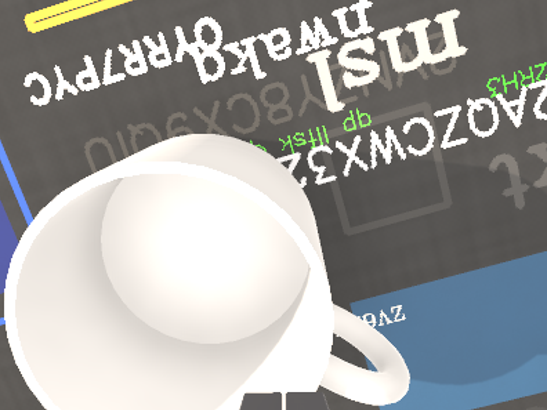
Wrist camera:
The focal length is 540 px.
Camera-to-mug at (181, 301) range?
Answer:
22.5 cm
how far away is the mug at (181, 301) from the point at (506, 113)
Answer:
14.9 cm
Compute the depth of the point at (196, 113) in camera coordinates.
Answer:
21.2 cm
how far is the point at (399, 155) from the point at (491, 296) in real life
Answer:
7.2 cm
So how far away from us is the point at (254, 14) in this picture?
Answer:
20.4 cm
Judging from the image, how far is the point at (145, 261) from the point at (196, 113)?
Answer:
6.3 cm
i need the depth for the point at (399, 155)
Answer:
21.4 cm
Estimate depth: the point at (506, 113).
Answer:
21.0 cm
